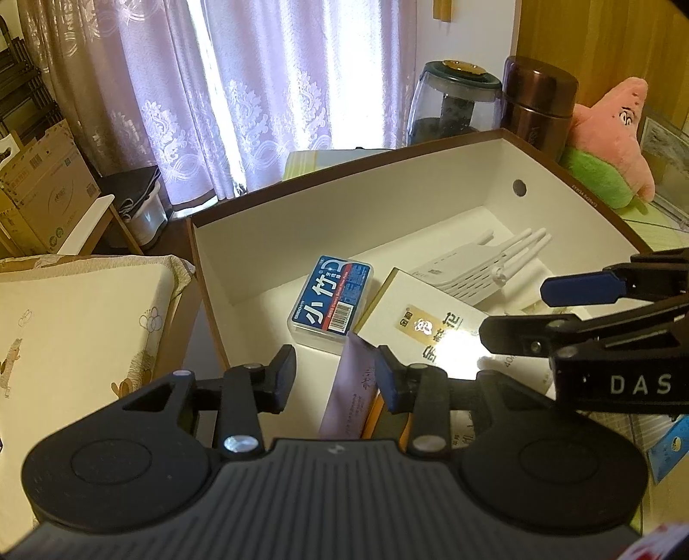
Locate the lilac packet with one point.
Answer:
[351, 393]

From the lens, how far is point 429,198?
32.7cm

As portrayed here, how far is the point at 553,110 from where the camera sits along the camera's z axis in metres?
0.30

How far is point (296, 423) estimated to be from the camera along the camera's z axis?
23.4 cm

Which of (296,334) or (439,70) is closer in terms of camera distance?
(296,334)

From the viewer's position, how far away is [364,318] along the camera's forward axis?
233 millimetres

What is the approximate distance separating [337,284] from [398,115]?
1244mm

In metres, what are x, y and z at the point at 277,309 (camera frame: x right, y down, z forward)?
(-0.055, 0.034, 0.301)

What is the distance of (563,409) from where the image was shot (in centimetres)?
6.1

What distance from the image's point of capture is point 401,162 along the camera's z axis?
0.890 ft

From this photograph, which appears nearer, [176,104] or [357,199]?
[357,199]

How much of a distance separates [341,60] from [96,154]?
1.38m

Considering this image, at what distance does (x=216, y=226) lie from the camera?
23.1cm

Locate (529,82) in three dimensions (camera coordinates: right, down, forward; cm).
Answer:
(24.3, -23.9, 29.5)

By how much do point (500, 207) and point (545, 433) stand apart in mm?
366

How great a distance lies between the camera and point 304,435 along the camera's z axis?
0.23 metres

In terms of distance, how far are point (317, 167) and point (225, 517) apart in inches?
18.13

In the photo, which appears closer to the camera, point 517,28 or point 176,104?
point 517,28
